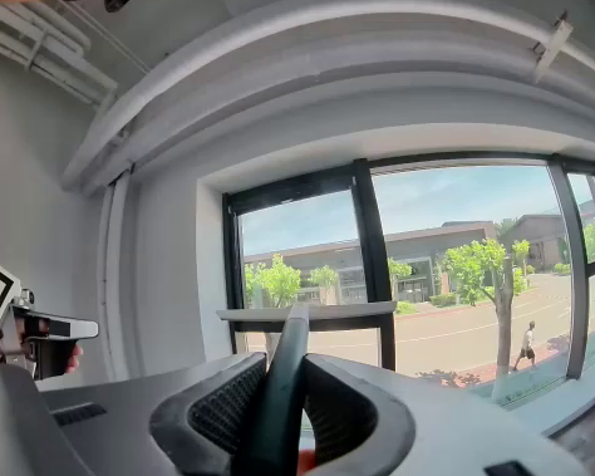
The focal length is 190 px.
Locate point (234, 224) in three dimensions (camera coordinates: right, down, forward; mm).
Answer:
(-436, -101, 1275)

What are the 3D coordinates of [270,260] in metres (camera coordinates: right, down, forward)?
(-0.181, 0.151, 1.259)

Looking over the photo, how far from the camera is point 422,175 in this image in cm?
109.3

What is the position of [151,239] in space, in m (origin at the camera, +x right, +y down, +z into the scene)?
(-1.000, -0.014, 1.105)

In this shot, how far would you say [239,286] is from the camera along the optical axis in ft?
3.861

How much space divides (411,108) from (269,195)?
0.945 m

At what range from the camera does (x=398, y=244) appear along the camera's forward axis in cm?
104.6

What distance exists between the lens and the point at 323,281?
3.744 ft

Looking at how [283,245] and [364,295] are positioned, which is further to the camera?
[283,245]

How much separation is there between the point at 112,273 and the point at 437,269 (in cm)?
205.7

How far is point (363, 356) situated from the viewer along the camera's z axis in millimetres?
955

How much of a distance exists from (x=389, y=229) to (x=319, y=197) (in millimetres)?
482

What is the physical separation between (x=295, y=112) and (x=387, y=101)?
48.5 centimetres

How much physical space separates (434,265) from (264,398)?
4.015ft

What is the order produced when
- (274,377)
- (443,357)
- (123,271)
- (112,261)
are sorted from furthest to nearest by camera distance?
(123,271)
(112,261)
(443,357)
(274,377)

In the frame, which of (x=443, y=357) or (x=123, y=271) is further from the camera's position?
(x=123, y=271)

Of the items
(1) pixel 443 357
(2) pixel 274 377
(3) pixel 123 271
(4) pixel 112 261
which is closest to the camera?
(2) pixel 274 377

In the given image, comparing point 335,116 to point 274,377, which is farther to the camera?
point 335,116

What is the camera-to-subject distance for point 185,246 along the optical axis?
3.260 feet

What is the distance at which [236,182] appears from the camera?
1197 mm

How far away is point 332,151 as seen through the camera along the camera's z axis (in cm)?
99.9

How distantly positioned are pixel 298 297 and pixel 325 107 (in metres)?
1.108

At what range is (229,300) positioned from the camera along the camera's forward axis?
113.8 centimetres
